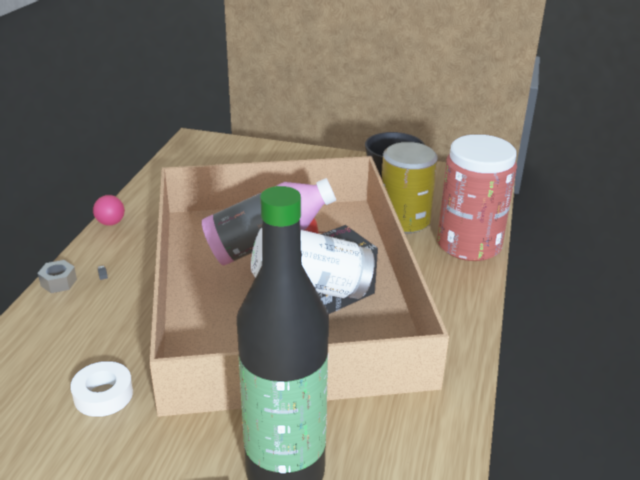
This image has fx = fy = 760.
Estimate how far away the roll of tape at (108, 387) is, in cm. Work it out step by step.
Actual size ≈ 5.9 cm
Edges: (72, 394), (131, 383)
Apparent size = √((131 - 72)² + (394 - 383)²) = 60 px
Depth = focal length · actual size / apparent size = 760 · 5.9 / 60 = 74.7 cm
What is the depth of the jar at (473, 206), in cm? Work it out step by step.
Actual size ≈ 16.5 cm
Edges: (465, 259), (486, 135)
Apparent size = √((486 - 465)² + (259 - 135)²) = 126 px
Depth = focal length · actual size / apparent size = 760 · 16.5 / 126 = 99.5 cm
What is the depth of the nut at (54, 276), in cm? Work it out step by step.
Actual size ≈ 4.4 cm
Edges: (39, 280), (75, 272)
Apparent size = √((75 - 39)² + (280 - 272)²) = 37 px
Depth = focal length · actual size / apparent size = 760 · 4.4 / 37 = 90.4 cm
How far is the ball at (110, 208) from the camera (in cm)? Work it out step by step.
Actual size ≈ 4.1 cm
Edges: (95, 217), (122, 203)
Apparent size = √((122 - 95)² + (217 - 203)²) = 30 px
Depth = focal length · actual size / apparent size = 760 · 4.1 / 30 = 103.9 cm
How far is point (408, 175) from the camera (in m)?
1.011
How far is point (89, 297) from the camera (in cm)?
93.6
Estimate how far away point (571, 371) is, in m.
2.027
